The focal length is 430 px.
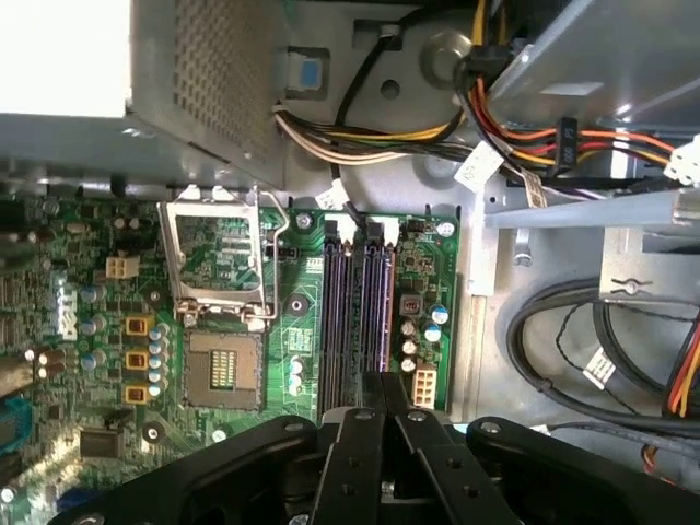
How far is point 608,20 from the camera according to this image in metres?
0.108

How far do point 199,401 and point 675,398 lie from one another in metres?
0.227

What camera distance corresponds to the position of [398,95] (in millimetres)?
224

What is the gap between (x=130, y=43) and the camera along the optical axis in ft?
0.253

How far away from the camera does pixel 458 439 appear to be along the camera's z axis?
10.8cm

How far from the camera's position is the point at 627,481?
8.5 centimetres

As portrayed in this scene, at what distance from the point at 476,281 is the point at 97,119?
0.619 ft

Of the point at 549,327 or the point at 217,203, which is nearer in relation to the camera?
the point at 217,203

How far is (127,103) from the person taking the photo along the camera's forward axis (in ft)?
0.256

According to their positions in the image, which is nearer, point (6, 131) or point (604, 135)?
point (6, 131)

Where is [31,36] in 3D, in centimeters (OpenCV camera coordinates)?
(-5.8, -4.2, 7.7)

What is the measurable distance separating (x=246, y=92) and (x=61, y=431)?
21.0 cm

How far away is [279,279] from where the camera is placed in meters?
0.223

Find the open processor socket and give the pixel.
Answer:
(224, 275)

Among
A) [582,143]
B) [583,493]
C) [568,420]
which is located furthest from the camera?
[568,420]

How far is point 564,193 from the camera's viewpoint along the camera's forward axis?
21.2 cm

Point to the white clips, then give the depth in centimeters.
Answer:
(391, 231), 20.3 centimeters

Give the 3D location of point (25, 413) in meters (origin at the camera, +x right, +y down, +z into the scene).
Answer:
(-0.175, 0.079, 0.230)

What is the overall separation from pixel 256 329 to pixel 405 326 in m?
0.077
